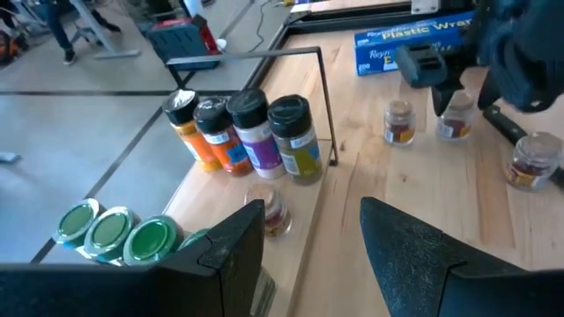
<question>Hey, is the spice jar at (248,104) within 270 millimetres of your fingertips right now? (yes/no)</question>
<answer>yes</answer>
<question>The gripper tips — how far from the dark-handled knife? (in millimetres) A rough figure will do.</question>
<answer>390</answer>
